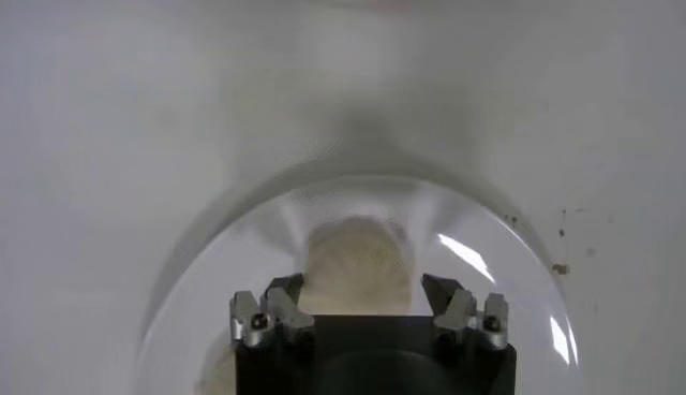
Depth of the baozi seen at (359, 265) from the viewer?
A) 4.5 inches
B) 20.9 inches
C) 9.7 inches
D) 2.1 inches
C
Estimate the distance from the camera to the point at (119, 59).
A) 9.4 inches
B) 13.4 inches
A
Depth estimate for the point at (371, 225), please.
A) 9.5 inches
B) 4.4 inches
A
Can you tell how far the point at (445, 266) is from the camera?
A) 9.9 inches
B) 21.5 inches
A
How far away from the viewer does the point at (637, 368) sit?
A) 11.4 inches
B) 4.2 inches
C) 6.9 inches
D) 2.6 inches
A
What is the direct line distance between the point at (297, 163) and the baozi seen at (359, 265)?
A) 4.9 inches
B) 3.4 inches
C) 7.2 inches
B
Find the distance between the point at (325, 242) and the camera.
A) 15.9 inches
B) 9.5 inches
B
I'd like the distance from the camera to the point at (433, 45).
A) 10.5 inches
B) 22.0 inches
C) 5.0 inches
A
